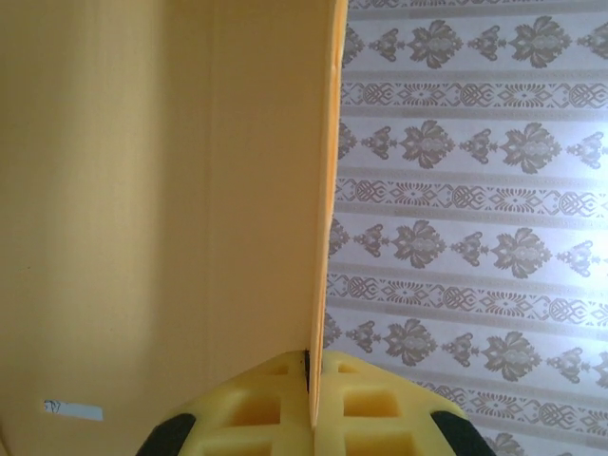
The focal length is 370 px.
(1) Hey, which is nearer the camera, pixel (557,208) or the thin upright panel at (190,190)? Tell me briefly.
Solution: The thin upright panel at (190,190) is nearer.
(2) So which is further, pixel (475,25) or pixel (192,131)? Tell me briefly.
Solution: Probably pixel (475,25).
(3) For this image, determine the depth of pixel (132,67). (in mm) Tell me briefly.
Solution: Looks like 134mm.
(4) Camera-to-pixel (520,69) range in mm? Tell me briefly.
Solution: It's about 496mm away.
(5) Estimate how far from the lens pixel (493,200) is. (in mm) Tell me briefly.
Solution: I'd estimate 505mm.
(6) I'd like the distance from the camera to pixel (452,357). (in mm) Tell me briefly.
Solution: About 517mm.
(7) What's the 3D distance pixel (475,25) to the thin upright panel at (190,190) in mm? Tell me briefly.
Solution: About 533mm, straight-line.
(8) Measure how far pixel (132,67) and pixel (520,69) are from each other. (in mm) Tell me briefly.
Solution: About 529mm.
